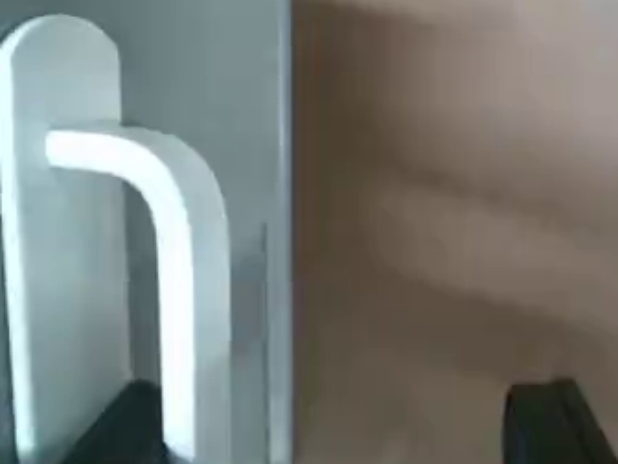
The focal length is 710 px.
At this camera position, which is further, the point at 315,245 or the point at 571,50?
the point at 315,245

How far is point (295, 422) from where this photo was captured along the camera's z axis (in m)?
0.45

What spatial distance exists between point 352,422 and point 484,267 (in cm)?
12.8

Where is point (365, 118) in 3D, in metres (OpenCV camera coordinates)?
(0.031, -0.061, 0.381)

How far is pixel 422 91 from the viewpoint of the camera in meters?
0.36

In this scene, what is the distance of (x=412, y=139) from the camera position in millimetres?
372

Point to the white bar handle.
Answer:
(190, 293)

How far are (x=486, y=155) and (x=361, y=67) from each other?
82 millimetres

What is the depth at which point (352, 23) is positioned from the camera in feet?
1.22

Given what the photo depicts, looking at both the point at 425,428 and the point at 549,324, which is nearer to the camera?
the point at 549,324

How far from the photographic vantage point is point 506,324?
373 millimetres

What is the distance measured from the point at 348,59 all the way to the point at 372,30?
2.1cm

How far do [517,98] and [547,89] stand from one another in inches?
0.60

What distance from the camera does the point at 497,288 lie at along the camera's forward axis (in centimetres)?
37.1

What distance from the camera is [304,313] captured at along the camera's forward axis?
0.43 meters

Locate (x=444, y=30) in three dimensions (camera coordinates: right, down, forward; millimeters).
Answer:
(69, -103, 351)

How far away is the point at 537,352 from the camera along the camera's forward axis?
0.37 m
